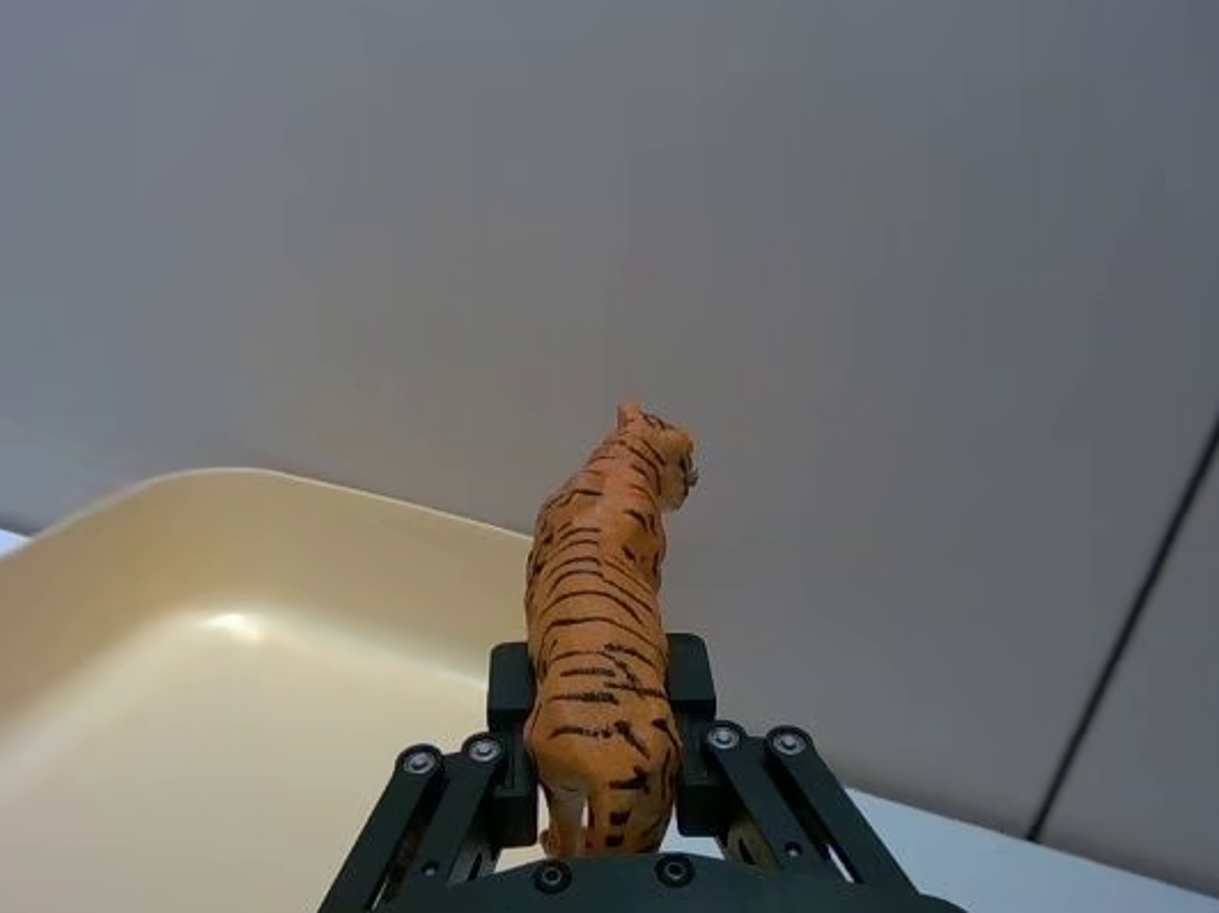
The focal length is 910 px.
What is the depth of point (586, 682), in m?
0.149
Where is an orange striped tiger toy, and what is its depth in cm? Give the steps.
Location: (607, 592)
Endpoints: (527, 626), (664, 635)
Size in pixels = sqrt((664 - 527)^2 + (635 - 626)^2) = 137 px
True size ≈ 2.4 cm
Depth = focal length * true size / size in pixels = 910 * 2.4 / 137 = 15.9 cm
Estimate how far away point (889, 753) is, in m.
0.410
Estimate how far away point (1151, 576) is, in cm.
34.9
